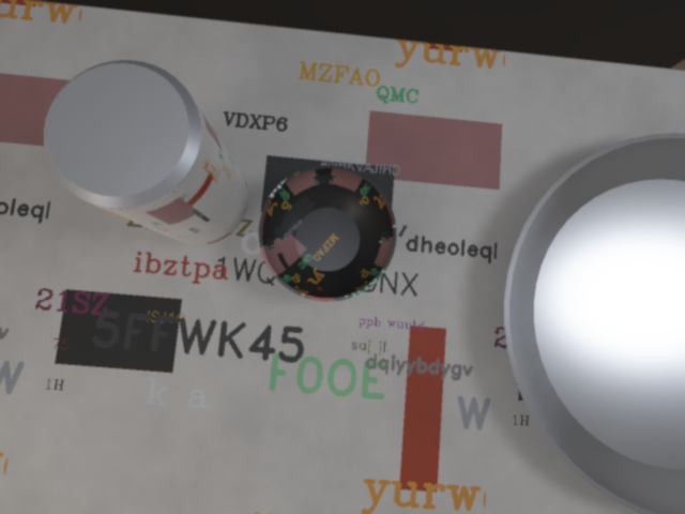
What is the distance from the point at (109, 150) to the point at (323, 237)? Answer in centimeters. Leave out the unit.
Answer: 15.0
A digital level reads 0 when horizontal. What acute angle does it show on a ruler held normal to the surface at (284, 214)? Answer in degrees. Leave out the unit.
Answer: 42
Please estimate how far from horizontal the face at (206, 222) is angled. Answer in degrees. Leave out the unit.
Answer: 90
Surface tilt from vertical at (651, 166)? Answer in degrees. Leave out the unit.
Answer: 57
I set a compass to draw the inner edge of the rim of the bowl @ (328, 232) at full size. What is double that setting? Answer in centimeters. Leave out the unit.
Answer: 8.3
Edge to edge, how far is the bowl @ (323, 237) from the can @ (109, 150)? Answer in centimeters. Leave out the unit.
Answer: 1.6
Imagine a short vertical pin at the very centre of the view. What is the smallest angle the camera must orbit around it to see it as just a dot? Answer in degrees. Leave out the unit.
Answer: 7
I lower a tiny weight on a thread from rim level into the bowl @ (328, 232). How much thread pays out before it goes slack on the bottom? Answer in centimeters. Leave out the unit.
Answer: 2.9
